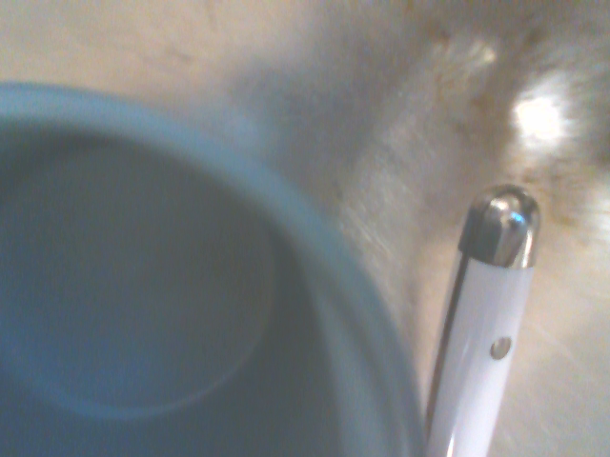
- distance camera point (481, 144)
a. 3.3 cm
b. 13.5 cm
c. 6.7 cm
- b
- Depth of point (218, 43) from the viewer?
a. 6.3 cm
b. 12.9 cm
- b
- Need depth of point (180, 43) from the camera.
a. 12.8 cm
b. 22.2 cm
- a
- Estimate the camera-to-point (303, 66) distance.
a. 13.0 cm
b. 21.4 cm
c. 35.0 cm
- a
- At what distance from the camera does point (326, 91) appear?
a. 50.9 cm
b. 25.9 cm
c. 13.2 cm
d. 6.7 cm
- c
